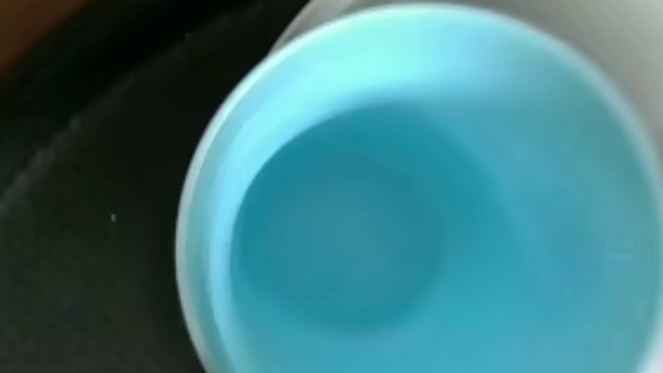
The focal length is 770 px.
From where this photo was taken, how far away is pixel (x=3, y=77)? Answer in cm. 18.2 cm.
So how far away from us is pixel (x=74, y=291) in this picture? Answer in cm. 19.7 cm.
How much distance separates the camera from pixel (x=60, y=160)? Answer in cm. 19.8 cm.
